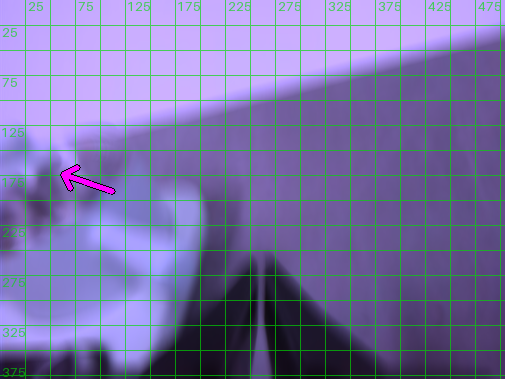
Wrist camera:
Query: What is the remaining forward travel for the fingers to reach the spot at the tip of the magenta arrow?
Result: 17.1 centimetres
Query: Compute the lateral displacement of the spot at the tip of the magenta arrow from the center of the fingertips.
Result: Left: 15.9 centimetres
